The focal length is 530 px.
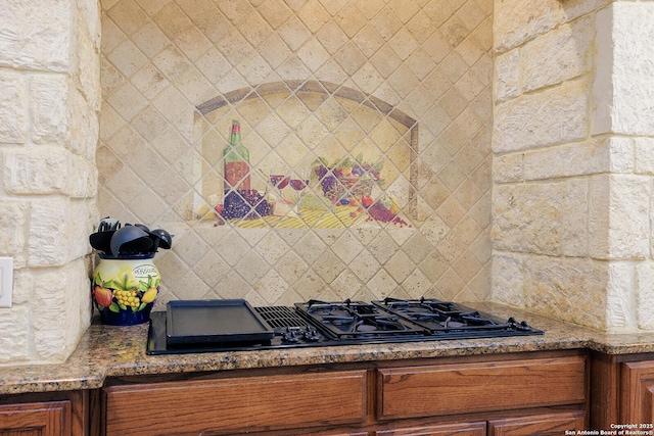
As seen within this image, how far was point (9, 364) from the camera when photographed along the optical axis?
1298 mm

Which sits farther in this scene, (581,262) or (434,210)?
(434,210)

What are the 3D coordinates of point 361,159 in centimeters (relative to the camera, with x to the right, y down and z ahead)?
(15, -25, 227)

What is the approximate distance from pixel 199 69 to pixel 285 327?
3.47ft

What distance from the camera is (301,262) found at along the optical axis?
2188 millimetres

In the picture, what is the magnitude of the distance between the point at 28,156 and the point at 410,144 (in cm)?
151

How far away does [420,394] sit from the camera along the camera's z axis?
156 centimetres

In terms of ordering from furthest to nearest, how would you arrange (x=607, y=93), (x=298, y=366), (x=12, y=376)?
(x=607, y=93) → (x=298, y=366) → (x=12, y=376)

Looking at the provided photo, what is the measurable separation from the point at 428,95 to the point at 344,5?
0.52 metres

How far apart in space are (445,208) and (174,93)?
123cm

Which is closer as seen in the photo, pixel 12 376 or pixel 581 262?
pixel 12 376

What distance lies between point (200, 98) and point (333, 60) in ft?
1.86

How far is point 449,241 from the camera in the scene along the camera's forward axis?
2352 mm

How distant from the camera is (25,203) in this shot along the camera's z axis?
1301 mm

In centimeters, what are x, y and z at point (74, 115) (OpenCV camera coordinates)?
(-68, -28, 144)

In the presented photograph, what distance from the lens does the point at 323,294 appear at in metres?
2.22

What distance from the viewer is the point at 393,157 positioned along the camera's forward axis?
2.30m

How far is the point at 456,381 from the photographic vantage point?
5.21 feet

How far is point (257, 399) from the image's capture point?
143 cm

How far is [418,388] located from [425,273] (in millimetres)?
829

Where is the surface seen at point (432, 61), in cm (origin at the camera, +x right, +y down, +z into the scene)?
(46, -68, 233)

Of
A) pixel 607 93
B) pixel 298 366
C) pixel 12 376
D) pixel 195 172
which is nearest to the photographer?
pixel 12 376

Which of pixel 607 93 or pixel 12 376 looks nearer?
pixel 12 376
